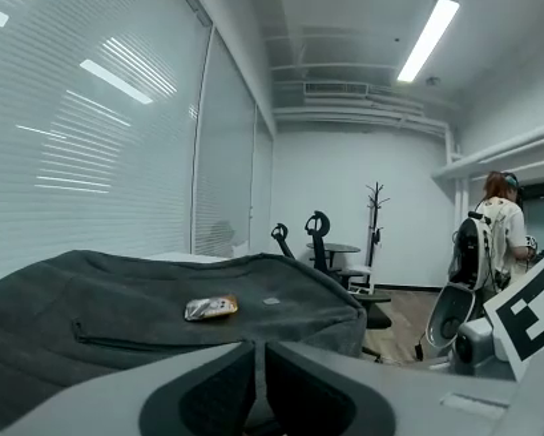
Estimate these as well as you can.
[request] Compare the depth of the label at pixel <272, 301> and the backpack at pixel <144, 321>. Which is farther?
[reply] The label, it's more distant.
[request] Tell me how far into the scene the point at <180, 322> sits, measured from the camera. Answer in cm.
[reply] It's 21.1 cm away.
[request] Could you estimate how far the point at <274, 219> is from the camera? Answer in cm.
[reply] Approximately 323.3 cm.
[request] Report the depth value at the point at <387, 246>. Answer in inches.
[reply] Close to 119.0 in.
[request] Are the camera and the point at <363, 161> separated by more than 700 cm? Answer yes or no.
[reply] No.
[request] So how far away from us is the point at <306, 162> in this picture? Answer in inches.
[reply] The depth is 128.3 in.
